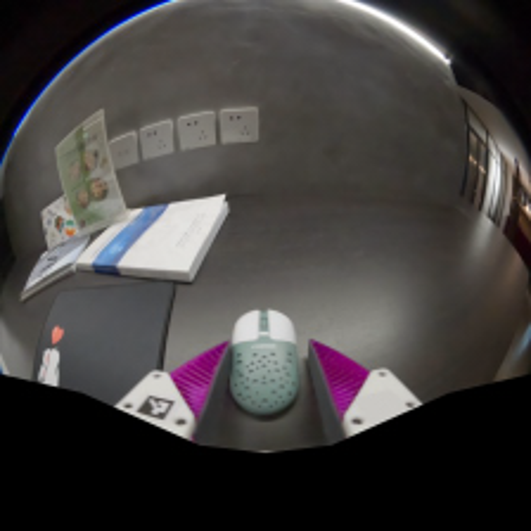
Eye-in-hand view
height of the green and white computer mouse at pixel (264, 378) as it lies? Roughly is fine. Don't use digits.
Thirty-two millimetres
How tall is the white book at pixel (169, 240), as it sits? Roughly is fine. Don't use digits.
Thirty-eight millimetres
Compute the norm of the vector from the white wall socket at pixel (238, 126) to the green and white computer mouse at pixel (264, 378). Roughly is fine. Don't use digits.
Four hundred eighty-one millimetres
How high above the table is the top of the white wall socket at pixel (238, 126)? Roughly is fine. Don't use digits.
Two hundred twenty-seven millimetres
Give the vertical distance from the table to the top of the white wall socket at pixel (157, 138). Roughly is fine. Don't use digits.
Two hundred twenty-eight millimetres
